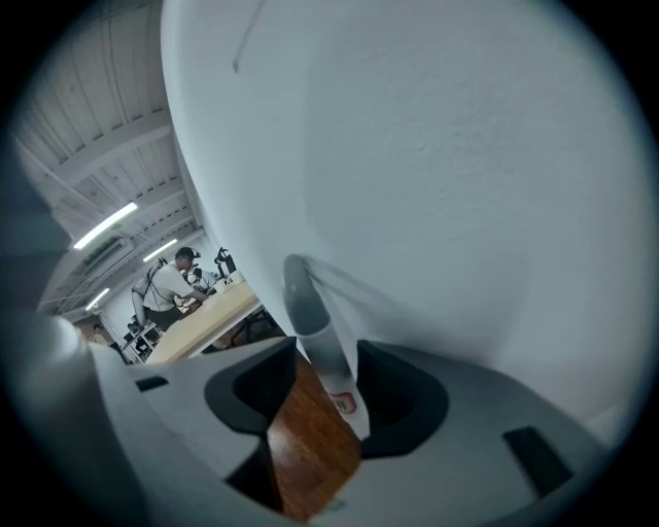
greater camera distance (point (322, 357), point (369, 191))	point (322, 357)
sensor-to-handle at (327, 361) distance (m)	0.088
range delta point (218, 324) minus point (264, 286) (m)	0.352
viewer distance to point (405, 247) (m)	0.043
camera-to-point (435, 317) distance (m)	0.046
point (428, 180) distance from viewpoint (m)	0.030
